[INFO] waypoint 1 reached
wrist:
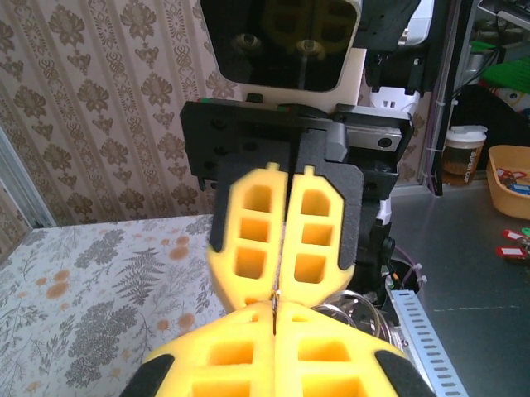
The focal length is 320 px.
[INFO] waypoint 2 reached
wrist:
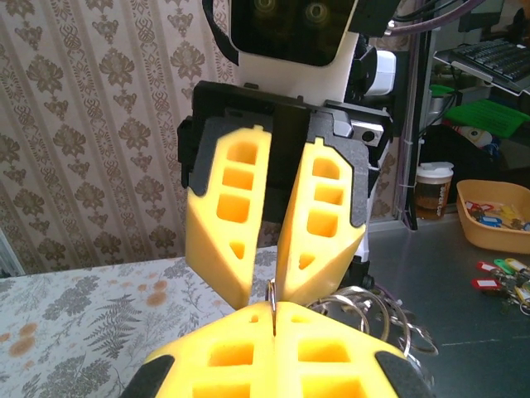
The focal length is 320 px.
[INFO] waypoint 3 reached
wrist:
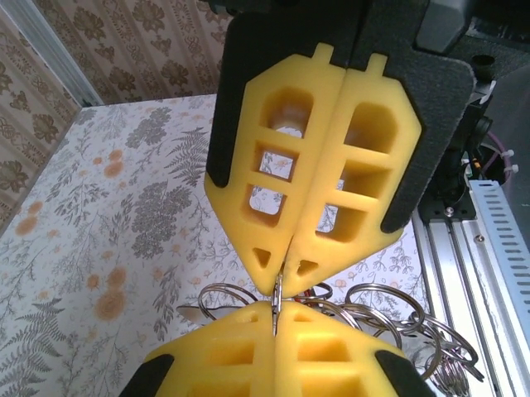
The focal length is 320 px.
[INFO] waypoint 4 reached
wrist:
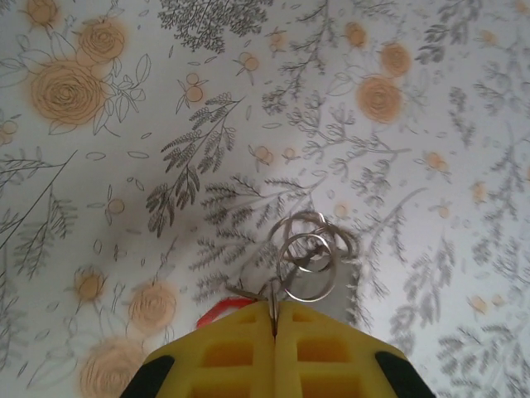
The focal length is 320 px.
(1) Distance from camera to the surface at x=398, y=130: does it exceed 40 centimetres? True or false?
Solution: false
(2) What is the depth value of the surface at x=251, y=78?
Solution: 23.1 centimetres
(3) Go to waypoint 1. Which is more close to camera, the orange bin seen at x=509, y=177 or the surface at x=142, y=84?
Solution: the surface at x=142, y=84
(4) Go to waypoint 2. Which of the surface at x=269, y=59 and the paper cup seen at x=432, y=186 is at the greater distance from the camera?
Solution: the paper cup seen at x=432, y=186
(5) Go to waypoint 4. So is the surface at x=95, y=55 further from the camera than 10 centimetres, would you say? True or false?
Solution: true
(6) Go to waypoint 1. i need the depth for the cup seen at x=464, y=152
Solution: 75.3 centimetres
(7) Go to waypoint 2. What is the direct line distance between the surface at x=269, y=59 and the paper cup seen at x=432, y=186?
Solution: 76.3 centimetres
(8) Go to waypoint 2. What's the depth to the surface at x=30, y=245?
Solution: 80.7 centimetres
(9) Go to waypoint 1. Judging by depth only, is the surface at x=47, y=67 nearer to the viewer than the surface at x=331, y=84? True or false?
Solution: false
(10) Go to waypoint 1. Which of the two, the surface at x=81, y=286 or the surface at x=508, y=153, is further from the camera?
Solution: the surface at x=508, y=153
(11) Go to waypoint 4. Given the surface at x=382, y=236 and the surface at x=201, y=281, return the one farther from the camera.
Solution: the surface at x=382, y=236
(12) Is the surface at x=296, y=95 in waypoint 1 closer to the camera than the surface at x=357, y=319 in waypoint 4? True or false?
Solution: true
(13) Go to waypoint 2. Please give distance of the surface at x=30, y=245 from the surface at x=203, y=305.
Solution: 51.0 centimetres
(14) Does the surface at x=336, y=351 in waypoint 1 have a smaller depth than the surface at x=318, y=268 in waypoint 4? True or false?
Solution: true
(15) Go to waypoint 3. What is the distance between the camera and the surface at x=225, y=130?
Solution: 8.0 centimetres
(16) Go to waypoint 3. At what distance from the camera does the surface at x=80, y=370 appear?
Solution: 41.6 centimetres
